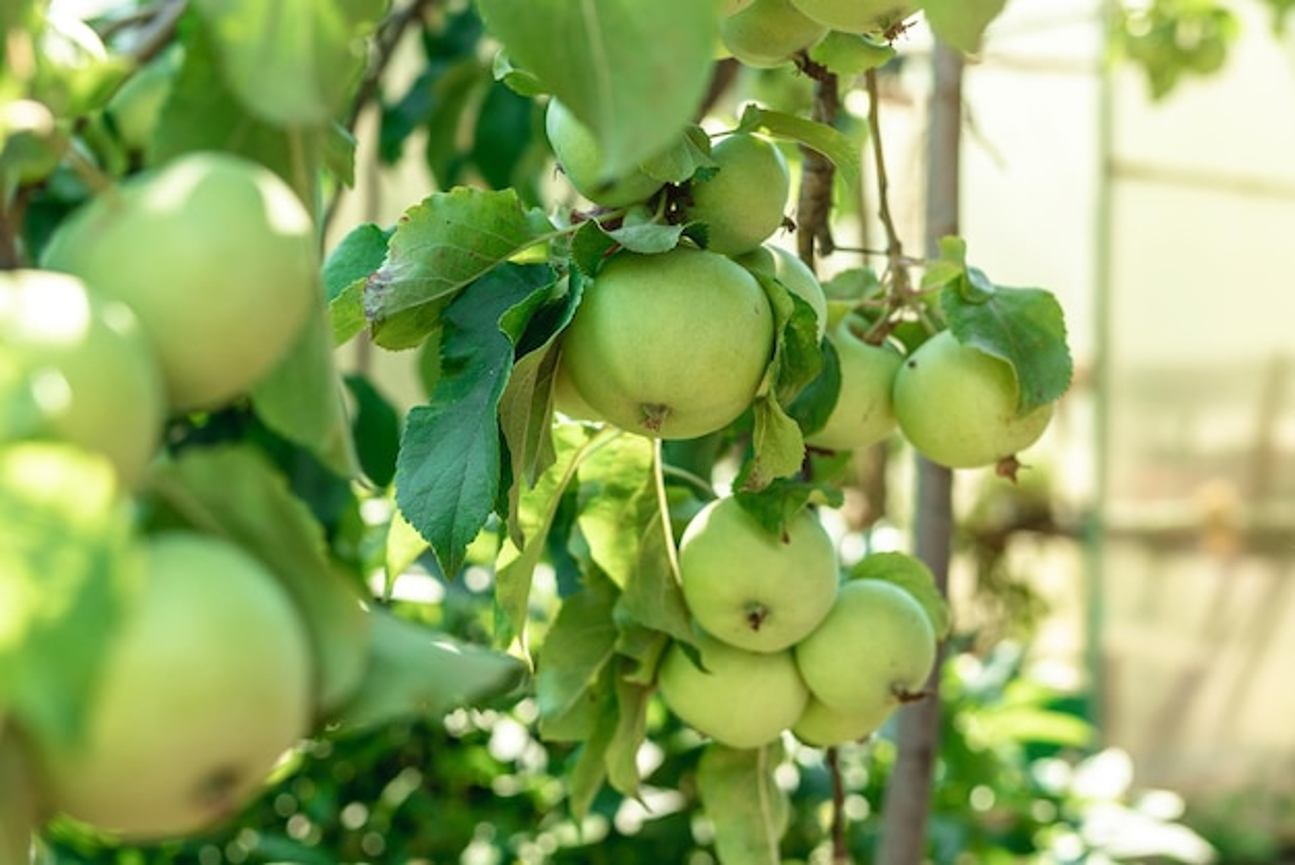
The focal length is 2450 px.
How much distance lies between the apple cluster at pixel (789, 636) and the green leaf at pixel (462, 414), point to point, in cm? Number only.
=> 16.7
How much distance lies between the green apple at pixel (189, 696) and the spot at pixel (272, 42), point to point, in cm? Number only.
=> 14.1
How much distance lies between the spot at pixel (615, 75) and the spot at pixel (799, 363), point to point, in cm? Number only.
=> 20.8
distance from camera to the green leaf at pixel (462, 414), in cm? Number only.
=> 73.9
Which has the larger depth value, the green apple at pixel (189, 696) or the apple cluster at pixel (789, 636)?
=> apple cluster
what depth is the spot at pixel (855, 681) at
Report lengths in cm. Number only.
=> 85.0
